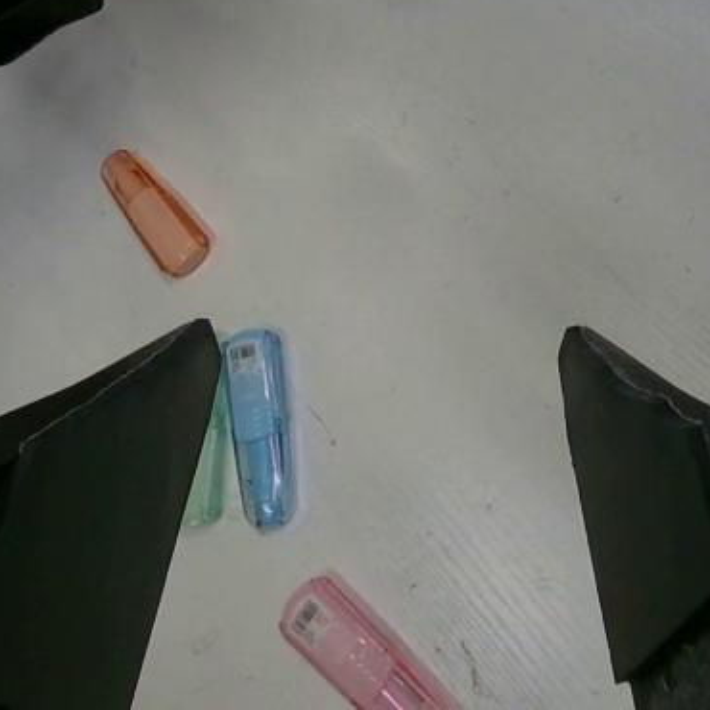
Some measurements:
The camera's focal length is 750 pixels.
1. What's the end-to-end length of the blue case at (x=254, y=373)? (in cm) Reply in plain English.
The actual length of the blue case at (x=254, y=373) is close to 8.5 cm.
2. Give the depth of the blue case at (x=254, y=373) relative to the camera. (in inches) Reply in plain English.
The blue case at (x=254, y=373) is at a depth of 12.9 in.
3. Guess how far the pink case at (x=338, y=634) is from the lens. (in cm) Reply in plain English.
The camera is separated from the pink case at (x=338, y=634) by 28.5 cm.
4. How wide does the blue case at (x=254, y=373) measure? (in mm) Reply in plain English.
For the blue case at (x=254, y=373), the width is 24 mm.
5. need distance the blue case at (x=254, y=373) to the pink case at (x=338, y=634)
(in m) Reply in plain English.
Measured point to point, the blue case at (x=254, y=373) and the pink case at (x=338, y=634) are 0.111 m apart.
